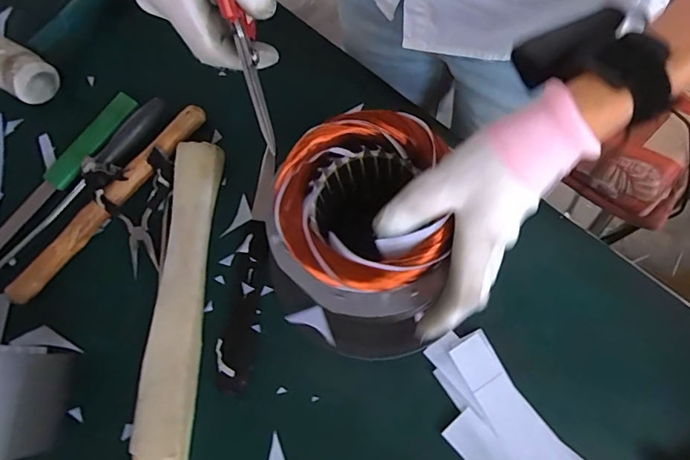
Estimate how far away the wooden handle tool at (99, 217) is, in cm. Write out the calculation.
Opposite edges: (200, 106), (11, 301)
True size across the line of sight ~ 26.7 cm
Size in pixels = sqrt((200 - 11)**2 + (301 - 106)**2) = 272 px
Focal length ~ 450 px
Depth = focal length * true size / size in pixels = 450 * 26.7 / 272 = 44.2 cm
